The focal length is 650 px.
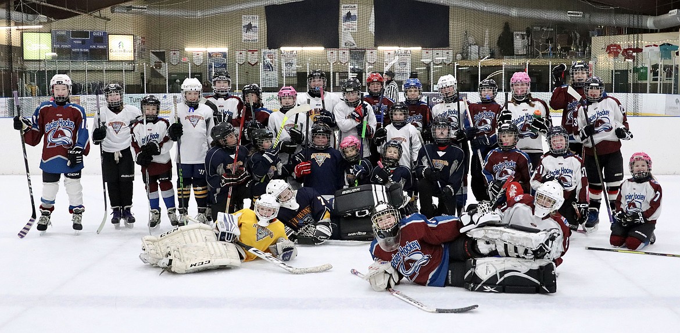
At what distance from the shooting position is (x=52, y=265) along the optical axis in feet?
12.5

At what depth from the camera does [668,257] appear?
12.9 feet

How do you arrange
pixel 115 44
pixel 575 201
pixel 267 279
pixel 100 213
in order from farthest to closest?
pixel 115 44 > pixel 100 213 > pixel 575 201 > pixel 267 279

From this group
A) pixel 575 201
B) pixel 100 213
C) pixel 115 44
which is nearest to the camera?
pixel 575 201

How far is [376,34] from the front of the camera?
11.7 m

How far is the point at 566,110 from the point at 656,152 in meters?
3.73

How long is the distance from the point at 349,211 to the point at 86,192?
381 cm

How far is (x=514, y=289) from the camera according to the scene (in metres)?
3.06

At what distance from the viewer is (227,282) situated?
11.1ft

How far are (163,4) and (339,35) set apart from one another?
3.29 metres

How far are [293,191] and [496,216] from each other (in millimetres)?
1659

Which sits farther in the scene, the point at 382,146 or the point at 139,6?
the point at 139,6

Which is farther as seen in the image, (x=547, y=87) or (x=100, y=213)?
(x=547, y=87)

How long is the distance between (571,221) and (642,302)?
1.67m

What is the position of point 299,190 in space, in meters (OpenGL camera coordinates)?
(-0.27, -0.16, -4.39)

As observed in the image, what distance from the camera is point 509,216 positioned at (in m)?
3.54

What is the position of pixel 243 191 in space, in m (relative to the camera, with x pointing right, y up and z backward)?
(-0.71, -0.18, -4.77)

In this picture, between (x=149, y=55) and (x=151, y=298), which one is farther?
(x=149, y=55)

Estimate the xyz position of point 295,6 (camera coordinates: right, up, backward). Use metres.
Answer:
(-0.83, 2.98, -12.17)

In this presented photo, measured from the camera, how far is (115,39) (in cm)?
1090

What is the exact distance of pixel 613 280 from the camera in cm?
339

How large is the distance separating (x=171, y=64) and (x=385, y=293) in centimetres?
763

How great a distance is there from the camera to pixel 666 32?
1124 centimetres
